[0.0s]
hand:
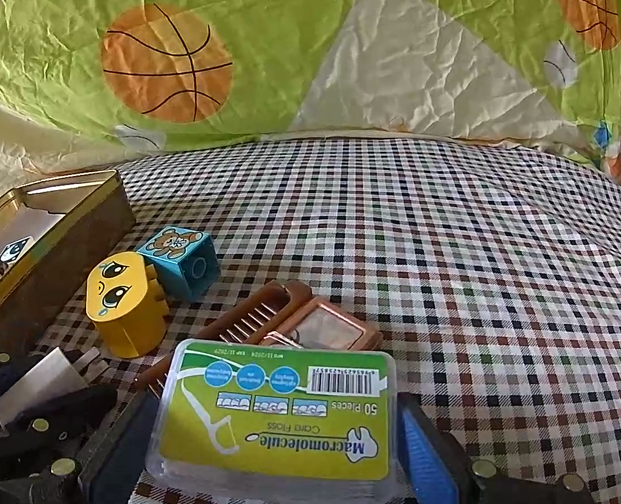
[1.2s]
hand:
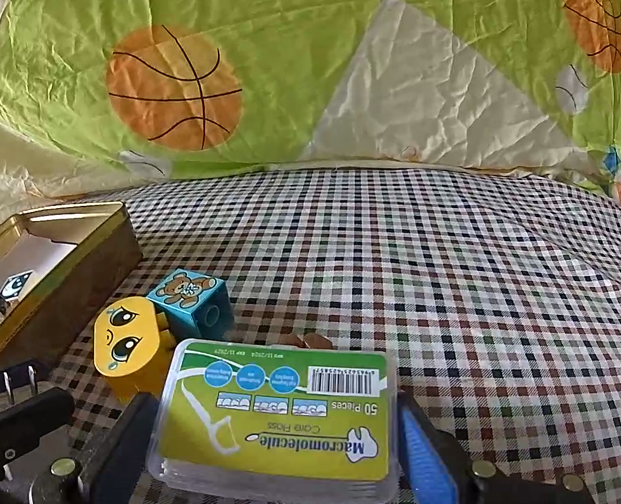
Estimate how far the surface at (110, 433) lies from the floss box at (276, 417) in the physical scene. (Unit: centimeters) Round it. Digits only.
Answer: 5
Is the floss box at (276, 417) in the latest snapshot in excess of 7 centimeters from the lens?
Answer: yes
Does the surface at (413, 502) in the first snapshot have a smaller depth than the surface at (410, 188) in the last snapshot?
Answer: yes
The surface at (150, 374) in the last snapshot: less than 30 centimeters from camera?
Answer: yes
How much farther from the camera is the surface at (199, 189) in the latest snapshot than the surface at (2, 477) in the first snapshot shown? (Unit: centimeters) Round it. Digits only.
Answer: 33
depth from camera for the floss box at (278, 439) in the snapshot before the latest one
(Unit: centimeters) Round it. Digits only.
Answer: 9
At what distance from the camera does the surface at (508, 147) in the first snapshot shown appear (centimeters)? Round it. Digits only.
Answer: 38
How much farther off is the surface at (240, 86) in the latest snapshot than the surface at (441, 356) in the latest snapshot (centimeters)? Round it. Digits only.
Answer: 16
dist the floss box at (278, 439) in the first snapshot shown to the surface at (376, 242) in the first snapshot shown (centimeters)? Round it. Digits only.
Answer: 17
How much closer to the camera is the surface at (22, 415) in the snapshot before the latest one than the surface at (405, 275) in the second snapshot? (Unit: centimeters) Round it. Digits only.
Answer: 14
